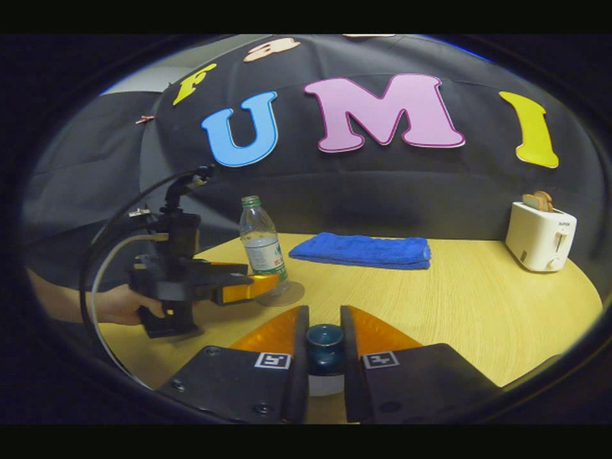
(1) Where along the depth axis is the point at (317, 182), counting from the camera?
Solution: Around 59.0 centimetres
(2) Depth to the point at (430, 196), please.
Solution: Around 46.9 centimetres
(3) depth from camera for the point at (326, 361)
Solution: Around 8.8 centimetres
(4) Guess how far the point at (426, 312) is from the lens.
Solution: Around 26.1 centimetres
(5) What depth would a depth sensor at the camera report for the point at (350, 358)?
Solution: Around 7.2 centimetres
